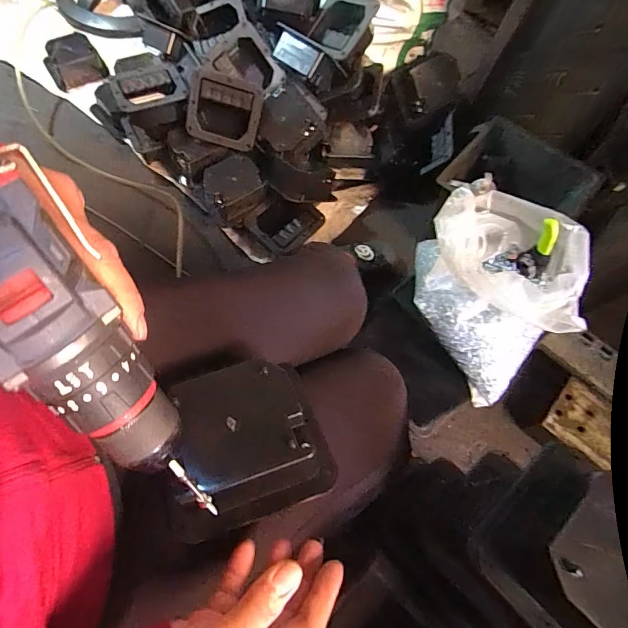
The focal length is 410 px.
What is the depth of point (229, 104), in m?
0.839
